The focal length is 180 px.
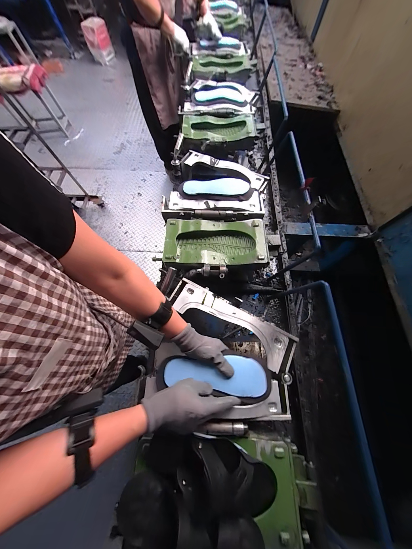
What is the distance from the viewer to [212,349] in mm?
411

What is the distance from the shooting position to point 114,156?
1.973 m

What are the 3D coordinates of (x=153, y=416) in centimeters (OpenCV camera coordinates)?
(-9.4, 25.4, 31.3)

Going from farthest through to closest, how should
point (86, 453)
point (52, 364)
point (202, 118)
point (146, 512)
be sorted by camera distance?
point (202, 118), point (146, 512), point (86, 453), point (52, 364)

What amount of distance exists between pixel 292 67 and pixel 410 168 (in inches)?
57.04

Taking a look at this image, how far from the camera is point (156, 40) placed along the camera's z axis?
1016mm

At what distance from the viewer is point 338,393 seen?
115.0cm

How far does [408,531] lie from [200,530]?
1.336 metres

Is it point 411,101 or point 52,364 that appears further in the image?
point 411,101

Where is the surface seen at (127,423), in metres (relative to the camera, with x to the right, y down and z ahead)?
(-0.134, 0.255, 0.299)

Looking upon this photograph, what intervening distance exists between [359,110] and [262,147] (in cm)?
67.2

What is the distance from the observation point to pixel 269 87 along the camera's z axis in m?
1.178

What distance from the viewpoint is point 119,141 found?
82.92 inches

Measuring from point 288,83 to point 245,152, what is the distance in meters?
0.814

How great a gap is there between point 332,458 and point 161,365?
136.0cm

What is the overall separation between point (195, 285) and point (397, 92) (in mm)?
1523

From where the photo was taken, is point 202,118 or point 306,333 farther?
point 306,333

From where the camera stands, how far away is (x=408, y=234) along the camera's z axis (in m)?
0.740

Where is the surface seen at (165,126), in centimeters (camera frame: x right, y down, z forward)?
(-33.1, -121.4, 143.7)

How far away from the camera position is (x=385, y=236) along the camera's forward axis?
32.89 inches

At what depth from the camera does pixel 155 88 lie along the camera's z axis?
1231 millimetres

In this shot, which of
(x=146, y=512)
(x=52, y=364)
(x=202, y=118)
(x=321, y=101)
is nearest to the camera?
(x=52, y=364)
